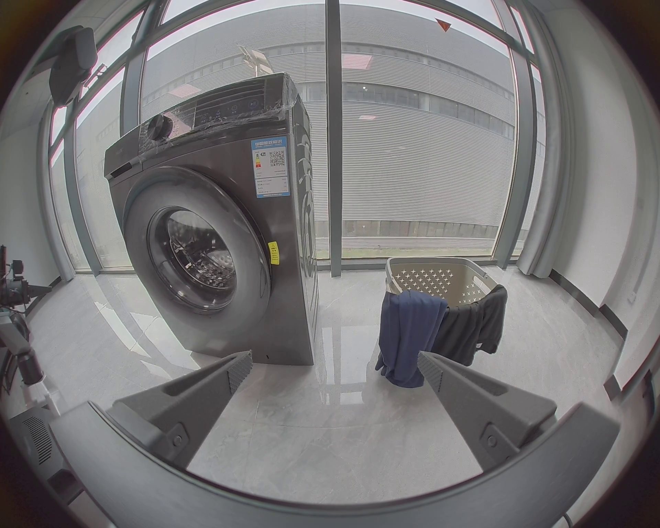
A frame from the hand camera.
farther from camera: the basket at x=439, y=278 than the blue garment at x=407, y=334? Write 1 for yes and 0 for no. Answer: 1
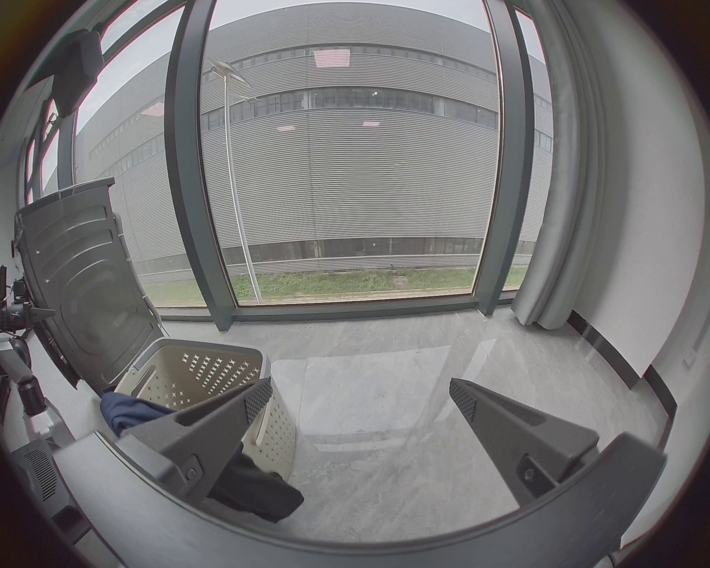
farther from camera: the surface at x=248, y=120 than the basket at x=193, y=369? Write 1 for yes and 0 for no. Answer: 1
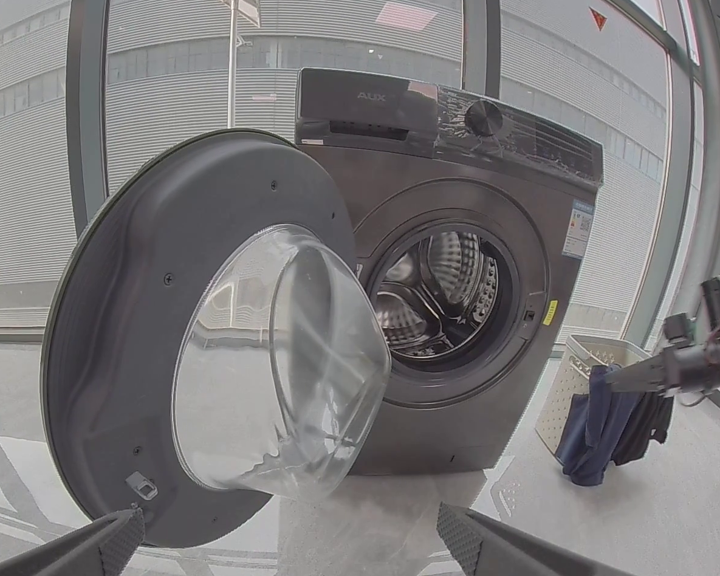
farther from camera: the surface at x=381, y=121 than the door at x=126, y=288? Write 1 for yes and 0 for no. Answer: 1
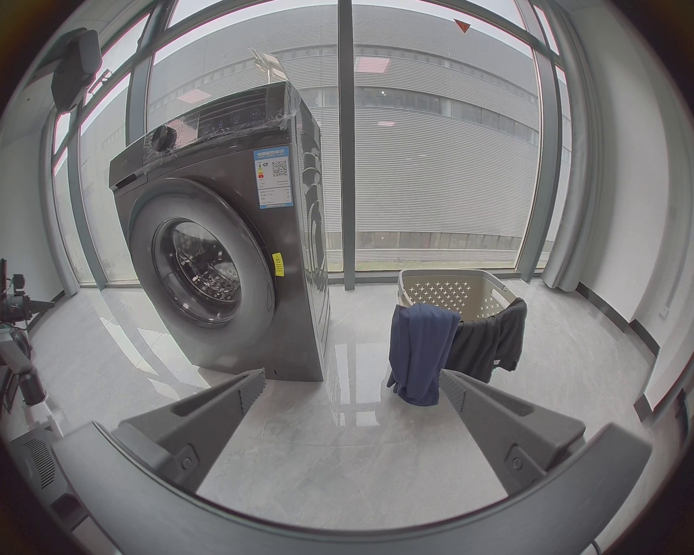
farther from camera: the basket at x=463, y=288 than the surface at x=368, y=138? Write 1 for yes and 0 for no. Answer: 0
